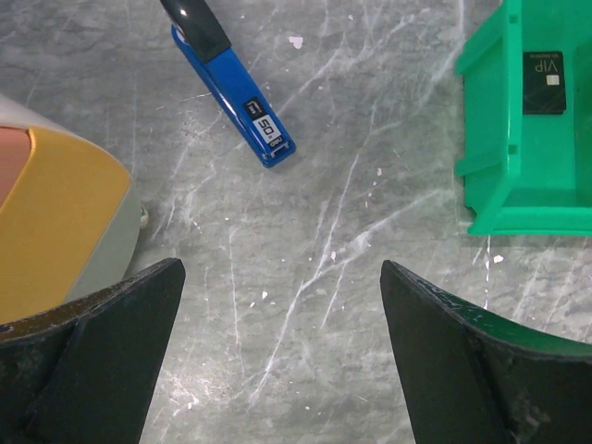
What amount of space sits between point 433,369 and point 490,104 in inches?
9.47

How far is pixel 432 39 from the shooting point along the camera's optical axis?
32.2 cm

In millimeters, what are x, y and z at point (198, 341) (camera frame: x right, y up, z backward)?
(-82, -99, -305)

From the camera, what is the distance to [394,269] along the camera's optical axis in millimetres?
137

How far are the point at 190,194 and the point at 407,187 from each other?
0.616 ft

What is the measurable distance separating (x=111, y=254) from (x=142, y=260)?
70 mm

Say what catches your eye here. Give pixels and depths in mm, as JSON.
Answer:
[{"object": "green bin", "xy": [490, 184], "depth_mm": 262}]

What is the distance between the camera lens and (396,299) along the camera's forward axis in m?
0.13

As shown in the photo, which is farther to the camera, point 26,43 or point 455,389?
point 26,43

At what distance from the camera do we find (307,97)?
31.6 cm

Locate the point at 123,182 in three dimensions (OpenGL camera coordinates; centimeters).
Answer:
(-9.9, 2.4, -20.8)

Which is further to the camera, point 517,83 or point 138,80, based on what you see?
point 138,80

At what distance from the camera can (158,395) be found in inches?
11.89

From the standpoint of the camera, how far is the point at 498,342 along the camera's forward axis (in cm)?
7.2

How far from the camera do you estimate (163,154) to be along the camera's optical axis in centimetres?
31.0

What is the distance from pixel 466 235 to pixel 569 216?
74mm

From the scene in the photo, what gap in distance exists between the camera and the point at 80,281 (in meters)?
0.22

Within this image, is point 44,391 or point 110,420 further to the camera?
point 110,420
